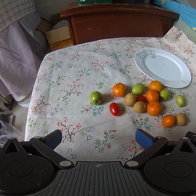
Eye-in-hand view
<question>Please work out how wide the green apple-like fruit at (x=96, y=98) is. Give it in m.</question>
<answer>0.028 metres</answer>
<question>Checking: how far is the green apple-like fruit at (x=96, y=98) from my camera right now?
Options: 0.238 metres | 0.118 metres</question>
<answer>0.238 metres</answer>
